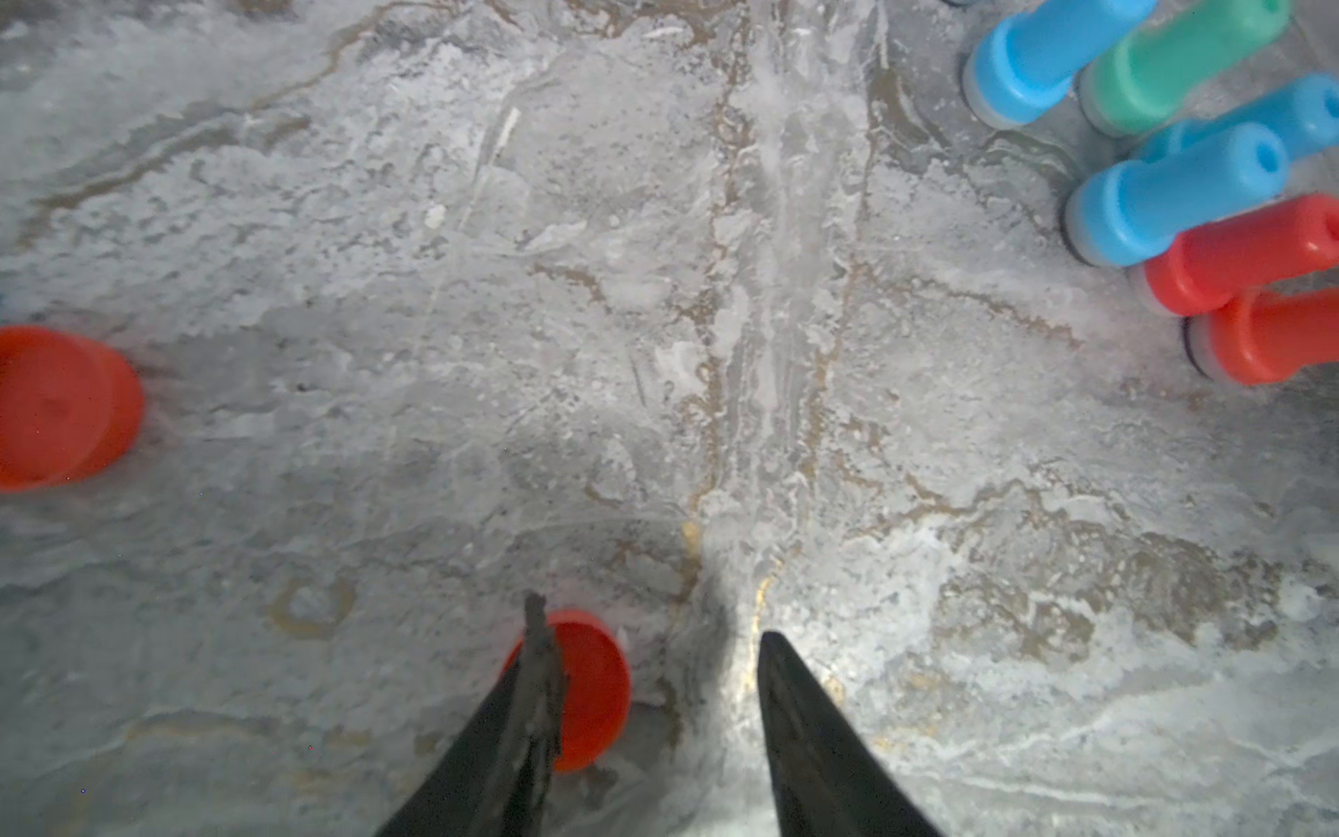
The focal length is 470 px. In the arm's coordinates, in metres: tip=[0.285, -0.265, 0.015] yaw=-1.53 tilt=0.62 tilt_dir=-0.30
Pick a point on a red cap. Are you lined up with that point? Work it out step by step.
Red cap: at (590, 687)
Going straight down, the gripper lands at: (653, 646)
Gap right in the picture ≈ -0.014 m
Gap up in the picture ≈ -0.004 m
Picture right, in the arm's axes = (cos(yaw), sin(yaw)) = (cos(-1.53), sin(-1.53)) = (0.041, -0.999)
Picture up, in the arm's axes = (-sin(yaw), cos(yaw)) = (0.999, 0.041)
Move = gap right × picture right + gap up × picture up = -0.014 × (0.041, -0.999) + (-0.004) × (0.999, 0.041) = (-0.005, 0.014) m
New position = tip + move = (0.285, -0.265) + (-0.005, 0.014) = (0.280, -0.251) m
Length of the move = √((-0.005)² + 0.014²) = 0.015 m
Lined up (within 0.02 m)? 0.015 < 0.02, so yes
